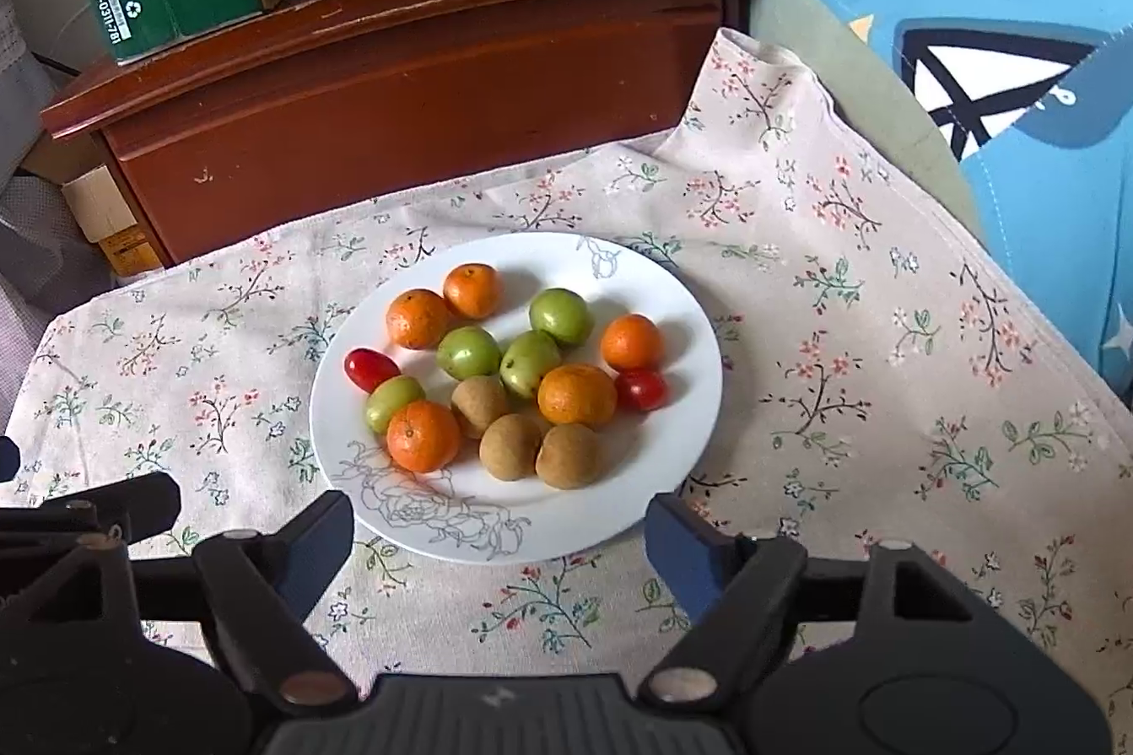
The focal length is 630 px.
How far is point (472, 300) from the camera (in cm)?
33.4
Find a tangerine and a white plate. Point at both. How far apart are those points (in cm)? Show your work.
Tangerine: at (573, 391), depth ≈ 27.1 cm
White plate: at (455, 513), depth ≈ 26.7 cm
Difference in the image plane ≈ 7.3 cm
Depth difference = 27.1 - 26.7 = 0.4 cm
Distance = √(difference in the image plane² + depth difference²) = √(7.3² + 0.4²) = 7.3 cm
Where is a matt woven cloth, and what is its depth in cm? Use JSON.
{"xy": [901, 395], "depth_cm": 26.9}
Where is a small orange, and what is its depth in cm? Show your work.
Pixel: (423, 429)
Edges: (389, 425), (458, 449)
Size in the image = √((458 - 389)² + (449 - 425)²) = 73 px
Physical size ≈ 3.3 cm
Distance from the camera = focal length · physical size / size in the image = 630 · 3.3 / 73 = 28.5 cm
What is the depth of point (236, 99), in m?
0.360
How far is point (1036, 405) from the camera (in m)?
0.187
